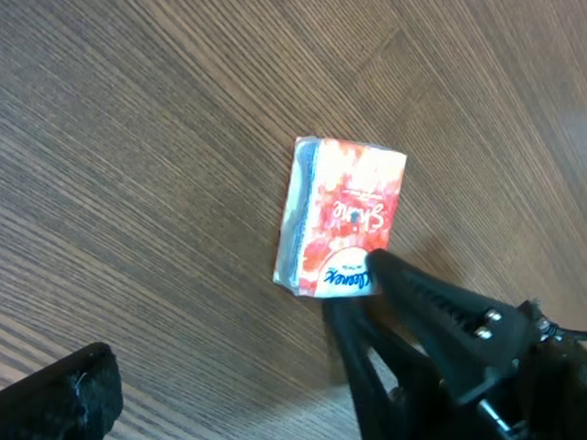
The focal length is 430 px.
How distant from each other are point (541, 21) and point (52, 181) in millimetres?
307

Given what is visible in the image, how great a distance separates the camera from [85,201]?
0.177 meters

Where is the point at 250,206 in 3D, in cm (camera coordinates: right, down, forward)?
(-2.0, -0.6, 20.8)

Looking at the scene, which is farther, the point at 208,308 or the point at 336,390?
the point at 336,390

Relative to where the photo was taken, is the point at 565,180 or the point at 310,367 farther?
the point at 565,180

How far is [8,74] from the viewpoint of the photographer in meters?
0.159

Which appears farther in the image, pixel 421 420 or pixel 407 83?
pixel 407 83

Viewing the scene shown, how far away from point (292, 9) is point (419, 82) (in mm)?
85

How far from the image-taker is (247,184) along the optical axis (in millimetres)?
205

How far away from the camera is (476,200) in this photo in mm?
277

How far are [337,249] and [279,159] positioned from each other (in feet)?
0.170

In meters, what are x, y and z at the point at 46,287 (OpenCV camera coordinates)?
(-0.097, 0.027, 0.176)

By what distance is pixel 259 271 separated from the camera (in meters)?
0.216

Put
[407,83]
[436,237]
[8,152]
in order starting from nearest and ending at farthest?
[8,152], [407,83], [436,237]

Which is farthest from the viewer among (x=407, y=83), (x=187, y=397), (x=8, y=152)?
(x=407, y=83)

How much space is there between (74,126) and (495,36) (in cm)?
24.3

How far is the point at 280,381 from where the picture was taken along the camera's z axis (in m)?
0.233

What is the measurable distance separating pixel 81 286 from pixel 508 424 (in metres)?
0.177

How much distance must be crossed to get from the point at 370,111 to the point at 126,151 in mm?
124

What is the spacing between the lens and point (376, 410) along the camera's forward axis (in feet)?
0.641

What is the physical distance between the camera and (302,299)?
23.0 cm

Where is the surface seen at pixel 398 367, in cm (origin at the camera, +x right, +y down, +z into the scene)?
(5.4, 7.6, 21.6)

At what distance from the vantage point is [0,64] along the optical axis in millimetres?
157
